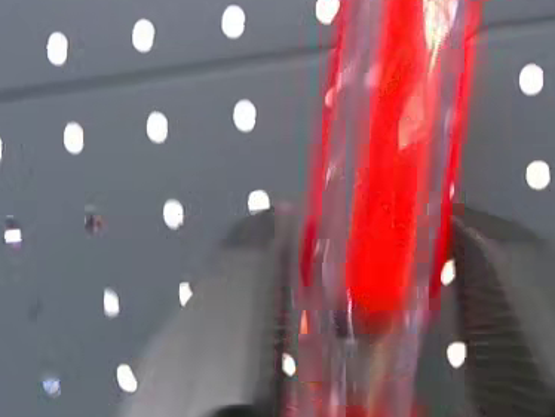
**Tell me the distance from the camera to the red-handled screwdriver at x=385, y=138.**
about 8.1 cm

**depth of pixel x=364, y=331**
about 8.7 cm

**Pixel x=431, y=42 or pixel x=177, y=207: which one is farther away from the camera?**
pixel x=177, y=207

